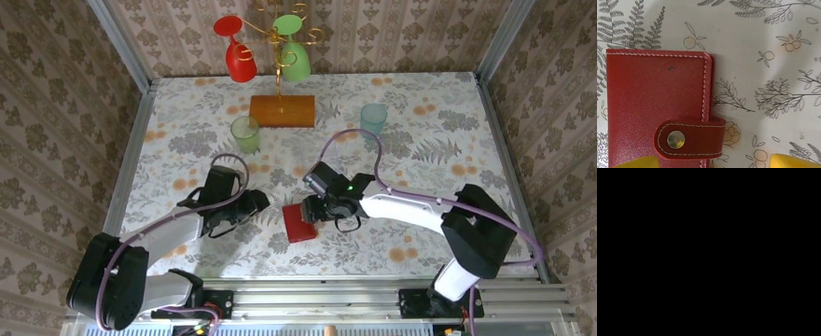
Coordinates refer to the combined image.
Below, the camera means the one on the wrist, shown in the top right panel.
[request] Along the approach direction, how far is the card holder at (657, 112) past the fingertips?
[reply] 1.7 inches
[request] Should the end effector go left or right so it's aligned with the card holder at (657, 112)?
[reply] left
